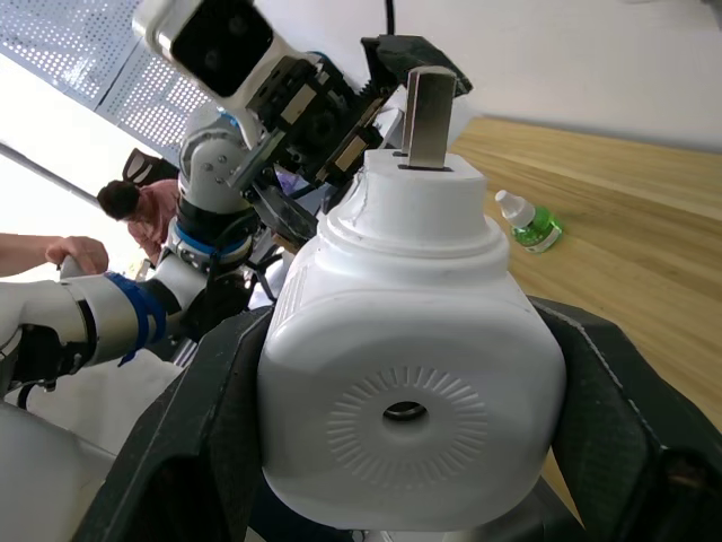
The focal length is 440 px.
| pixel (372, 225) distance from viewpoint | 3 in |
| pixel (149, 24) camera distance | 7 in |
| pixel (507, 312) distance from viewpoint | 3 in |
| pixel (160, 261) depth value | 15 in |
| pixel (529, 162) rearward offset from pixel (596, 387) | 18 in |
